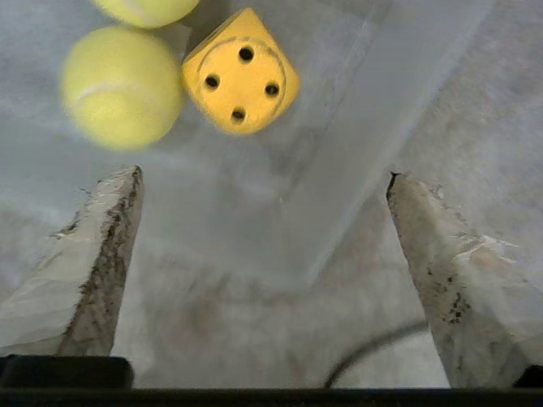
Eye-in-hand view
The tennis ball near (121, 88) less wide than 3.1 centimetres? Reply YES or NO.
NO
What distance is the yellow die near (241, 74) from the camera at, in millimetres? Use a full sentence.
From the lens, the yellow die near (241, 74) is about 189 millimetres away.
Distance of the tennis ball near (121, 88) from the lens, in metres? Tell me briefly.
The tennis ball near (121, 88) sits 0.190 metres from the camera.
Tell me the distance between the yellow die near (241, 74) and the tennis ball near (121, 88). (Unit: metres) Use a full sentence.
The segment joining the yellow die near (241, 74) and the tennis ball near (121, 88) has a length of 0.063 metres.
